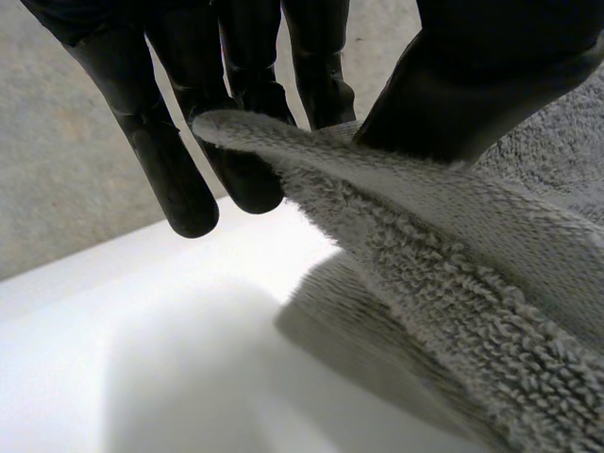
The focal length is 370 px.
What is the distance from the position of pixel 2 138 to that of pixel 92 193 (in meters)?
0.11

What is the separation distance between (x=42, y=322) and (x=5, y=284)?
0.15 m

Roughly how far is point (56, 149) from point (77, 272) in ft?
0.50

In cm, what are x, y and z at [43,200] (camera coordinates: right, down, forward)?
(-31.7, -3.6, 45.0)

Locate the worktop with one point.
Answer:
(142,359)

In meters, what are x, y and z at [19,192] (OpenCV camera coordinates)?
(-0.337, -0.045, 0.437)

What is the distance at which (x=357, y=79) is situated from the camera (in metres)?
0.62

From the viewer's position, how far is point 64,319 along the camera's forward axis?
1.079 ft

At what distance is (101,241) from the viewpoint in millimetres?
488

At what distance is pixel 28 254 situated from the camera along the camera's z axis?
1.491ft

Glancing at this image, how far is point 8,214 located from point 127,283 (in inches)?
7.96

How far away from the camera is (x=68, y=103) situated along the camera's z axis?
439 mm

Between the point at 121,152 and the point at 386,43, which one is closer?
the point at 121,152

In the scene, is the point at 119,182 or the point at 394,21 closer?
the point at 119,182

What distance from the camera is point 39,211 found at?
0.45m

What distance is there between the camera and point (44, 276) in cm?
42.8

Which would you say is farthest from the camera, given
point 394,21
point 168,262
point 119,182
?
point 394,21

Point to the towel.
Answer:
(453, 284)

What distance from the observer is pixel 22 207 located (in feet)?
1.45
